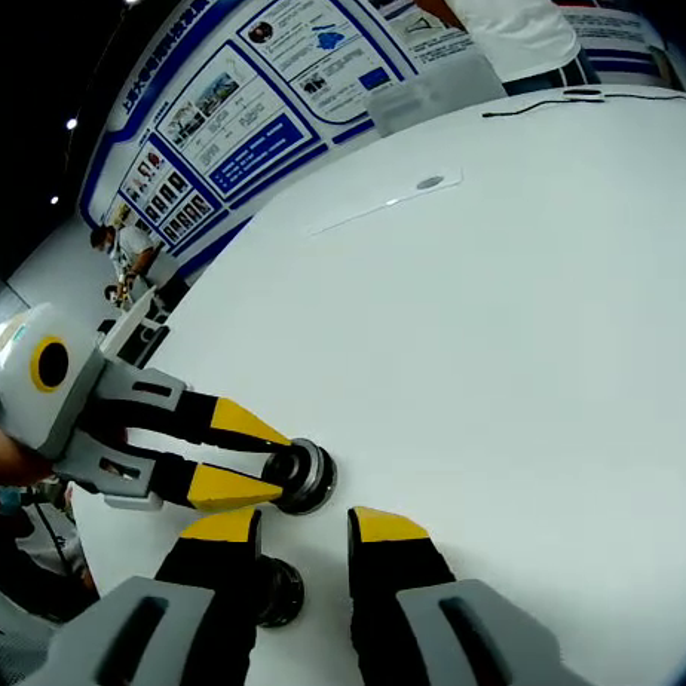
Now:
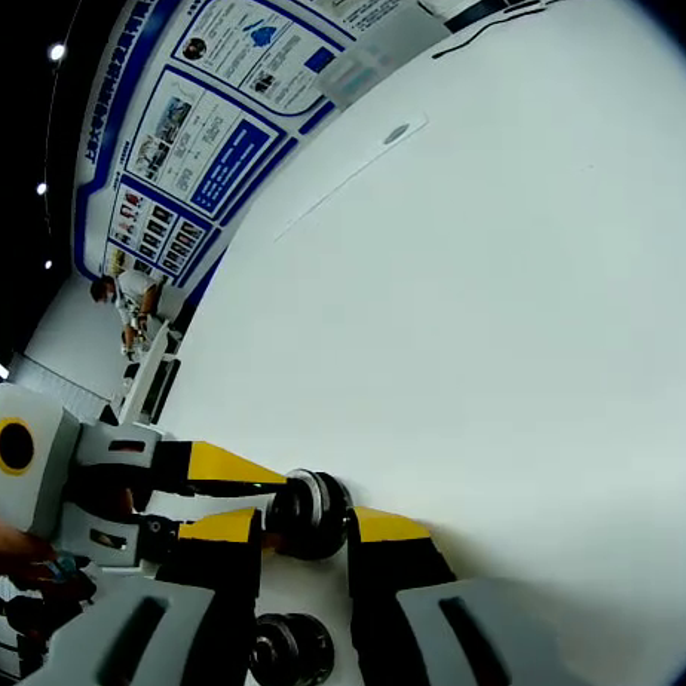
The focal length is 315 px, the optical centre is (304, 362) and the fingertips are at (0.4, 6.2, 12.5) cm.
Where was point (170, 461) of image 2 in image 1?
[188, 411]
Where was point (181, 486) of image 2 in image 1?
[195, 433]
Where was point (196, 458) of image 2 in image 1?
[220, 411]
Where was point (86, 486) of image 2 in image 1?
[95, 420]
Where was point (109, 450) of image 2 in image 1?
[132, 389]
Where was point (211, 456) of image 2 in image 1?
[233, 412]
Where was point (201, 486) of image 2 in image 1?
[217, 435]
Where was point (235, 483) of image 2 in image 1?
[250, 437]
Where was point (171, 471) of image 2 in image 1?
[193, 418]
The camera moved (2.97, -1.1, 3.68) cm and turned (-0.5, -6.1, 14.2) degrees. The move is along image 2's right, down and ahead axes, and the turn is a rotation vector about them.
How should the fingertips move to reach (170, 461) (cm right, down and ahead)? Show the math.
Same point in image 1: (188, 411)
Lens distortion: too large to triangulate
Depth by eye ≈ 13.9 cm
Right of the camera ≈ -6.6 cm
Down from the camera ≈ 4.8 cm
From the fingertips = (right, down, depth) − fingertips = (-6.6, 4.8, 13.9) − (0.4, 6.2, 12.5) = (-7.0, -1.4, 1.4) cm
Between the fingers? no
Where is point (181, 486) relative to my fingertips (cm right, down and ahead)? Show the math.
Same point in image 1: (195, 433)
Lens distortion: too large to triangulate
Depth by eye ≈ 13.6 cm
Right of the camera ≈ -5.9 cm
Down from the camera ≈ 6.0 cm
From the fingertips = (right, down, depth) − fingertips = (-5.9, 6.0, 13.6) − (0.4, 6.2, 12.5) = (-6.3, -0.2, 1.1) cm
Between the fingers? no
